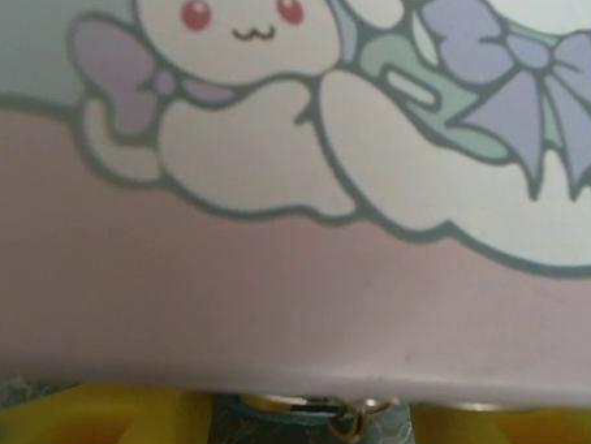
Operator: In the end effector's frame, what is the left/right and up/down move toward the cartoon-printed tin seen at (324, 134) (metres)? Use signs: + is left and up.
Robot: (-0.001, +0.055)
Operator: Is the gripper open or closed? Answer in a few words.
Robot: It is open.
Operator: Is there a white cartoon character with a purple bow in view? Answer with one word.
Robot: Yes
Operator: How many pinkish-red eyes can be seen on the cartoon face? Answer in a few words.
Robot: Two eyes
